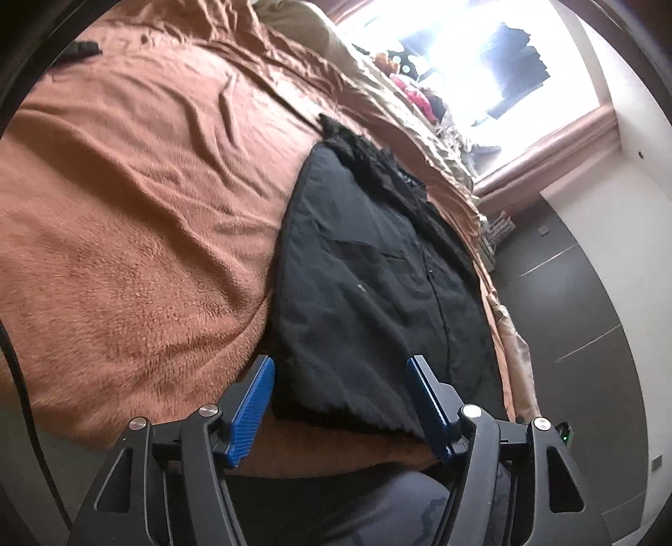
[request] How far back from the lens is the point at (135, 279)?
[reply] roughly 3.9in
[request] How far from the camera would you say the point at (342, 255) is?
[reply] roughly 8.7in
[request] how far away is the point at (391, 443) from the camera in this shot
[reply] roughly 6.6in
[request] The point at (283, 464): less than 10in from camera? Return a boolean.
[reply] true
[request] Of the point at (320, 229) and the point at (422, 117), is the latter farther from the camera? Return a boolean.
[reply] true
